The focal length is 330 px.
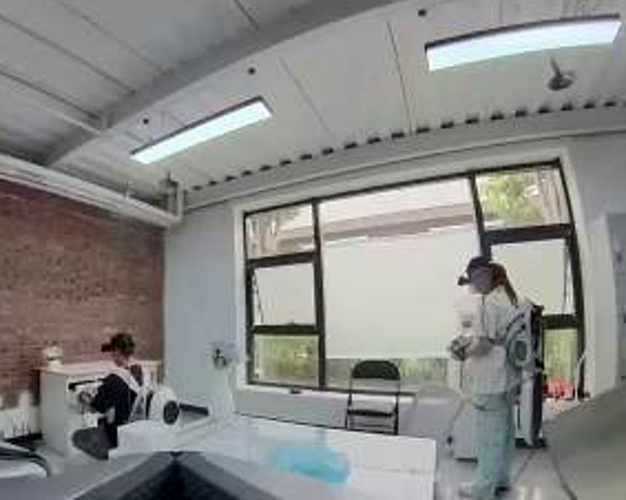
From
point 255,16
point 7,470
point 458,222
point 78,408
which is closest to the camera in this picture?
point 7,470

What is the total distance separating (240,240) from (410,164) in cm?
207.8

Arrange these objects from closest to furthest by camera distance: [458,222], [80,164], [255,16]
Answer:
[255,16] → [80,164] → [458,222]

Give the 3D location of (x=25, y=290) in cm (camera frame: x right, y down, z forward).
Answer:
(-254.7, 31.7, 223.8)

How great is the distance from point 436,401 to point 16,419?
10.489ft

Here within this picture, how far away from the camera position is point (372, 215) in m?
3.878

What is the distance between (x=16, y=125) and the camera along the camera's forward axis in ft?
6.662

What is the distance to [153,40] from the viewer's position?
5.894 feet

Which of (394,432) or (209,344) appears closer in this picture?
(394,432)

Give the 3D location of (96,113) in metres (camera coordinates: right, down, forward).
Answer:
(-1.677, -1.204, 2.291)

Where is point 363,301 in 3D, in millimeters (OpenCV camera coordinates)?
(554, 544, 3717)

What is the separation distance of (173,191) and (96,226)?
1.179 m

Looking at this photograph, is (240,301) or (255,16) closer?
(255,16)

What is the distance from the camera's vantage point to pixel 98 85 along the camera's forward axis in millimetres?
2007

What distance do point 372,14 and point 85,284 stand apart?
3357 mm

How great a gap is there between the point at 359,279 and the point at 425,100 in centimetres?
185.2

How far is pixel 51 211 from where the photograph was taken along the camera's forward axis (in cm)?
264.2

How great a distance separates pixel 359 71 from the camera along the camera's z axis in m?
2.454

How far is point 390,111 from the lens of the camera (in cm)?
301.8

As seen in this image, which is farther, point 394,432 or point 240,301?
point 240,301

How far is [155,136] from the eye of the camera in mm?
2798

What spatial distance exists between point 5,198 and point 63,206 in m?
0.647

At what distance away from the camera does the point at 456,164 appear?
344.4 centimetres
